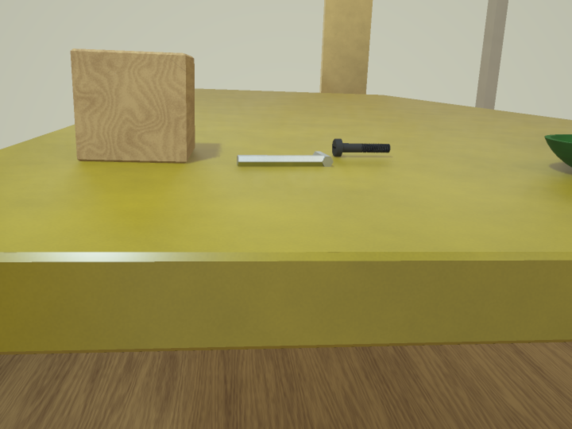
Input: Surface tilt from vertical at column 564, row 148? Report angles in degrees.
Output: 34°.
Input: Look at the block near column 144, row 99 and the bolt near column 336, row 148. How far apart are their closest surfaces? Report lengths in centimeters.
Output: 8.7 centimetres.
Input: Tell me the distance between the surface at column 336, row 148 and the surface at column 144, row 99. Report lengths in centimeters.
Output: 11.8 centimetres.
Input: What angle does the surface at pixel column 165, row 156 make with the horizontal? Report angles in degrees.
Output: 90°.
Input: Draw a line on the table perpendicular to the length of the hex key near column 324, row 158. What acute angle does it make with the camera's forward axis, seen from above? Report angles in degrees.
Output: 13°.
